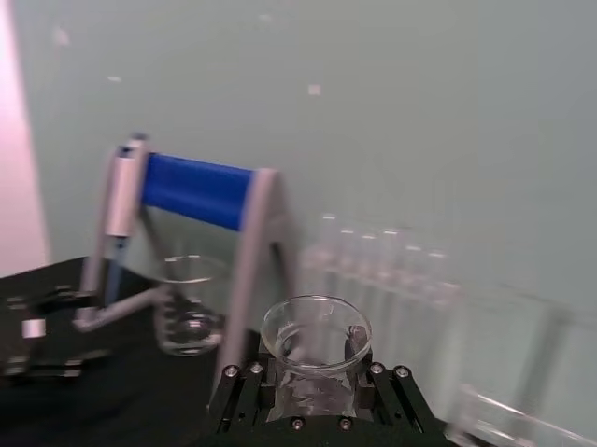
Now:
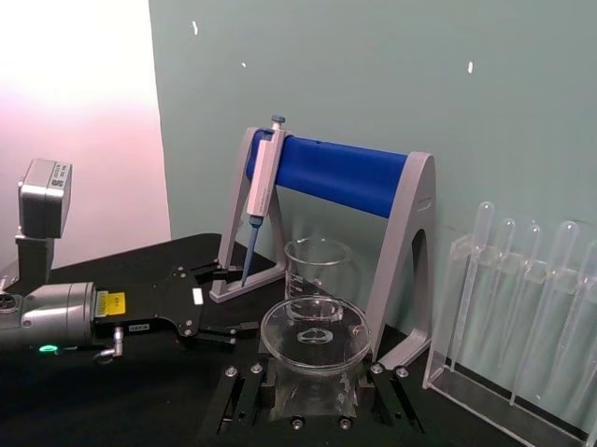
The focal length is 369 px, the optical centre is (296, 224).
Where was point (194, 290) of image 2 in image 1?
[28, 322]
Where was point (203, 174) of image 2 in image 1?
[80, 192]
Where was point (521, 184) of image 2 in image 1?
[363, 195]
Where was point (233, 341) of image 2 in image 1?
[74, 373]
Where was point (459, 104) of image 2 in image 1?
[308, 122]
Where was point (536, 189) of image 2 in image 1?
[374, 200]
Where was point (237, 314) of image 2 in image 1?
[108, 340]
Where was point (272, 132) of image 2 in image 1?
[132, 150]
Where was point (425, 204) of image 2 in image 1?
[277, 218]
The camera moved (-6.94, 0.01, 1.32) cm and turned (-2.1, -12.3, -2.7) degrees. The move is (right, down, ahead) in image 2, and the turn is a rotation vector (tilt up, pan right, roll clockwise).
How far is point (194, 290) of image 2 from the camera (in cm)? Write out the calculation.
In image 1: (28, 322)
Lens distortion: small
With the camera's turn undone = (28, 322) rotated by (2.1, 12.3, 2.7) degrees = (132, 288)
Disparity in x = 132 − 194 = -62 px
Pixels from centre = 132 − 296 = -164 px
Depth = (focal length × move right − pixels from centre × move ahead) / disparity = (369 × (-6.94) − (-164) × 1.32) / (-62) = (-2560.86 − (-216.48)) / (-62) = -2344.38 / (-62) = 37.8 cm
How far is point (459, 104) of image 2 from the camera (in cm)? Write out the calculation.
In image 1: (308, 122)
Lens distortion: small
With the camera's turn undone = (308, 122) rotated by (2.1, 12.3, 2.7) degrees = (395, 106)
Disparity in x = 395 − 459 = -64 px
Pixels from centre = 395 − 296 = 99 px
Depth = (focal length × move right − pixels from centre × move ahead) / disparity = (369 × (-6.94) − 99 × 1.32) / (-64) = (-2560.86 − 130.68) / (-64) = -2691.54 / (-64) = 42.1 cm
